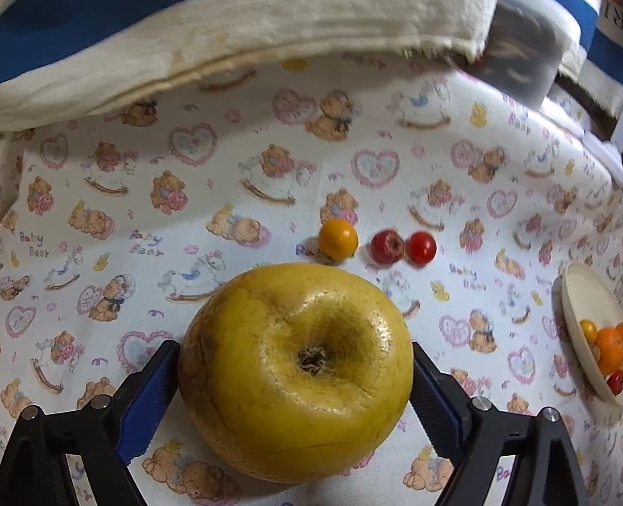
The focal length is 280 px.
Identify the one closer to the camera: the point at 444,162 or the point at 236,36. the point at 236,36
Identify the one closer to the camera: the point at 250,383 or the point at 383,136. the point at 250,383
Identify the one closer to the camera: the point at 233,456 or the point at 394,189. the point at 233,456
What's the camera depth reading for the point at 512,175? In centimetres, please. 19.3 cm
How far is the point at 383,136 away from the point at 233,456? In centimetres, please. 19.6 cm
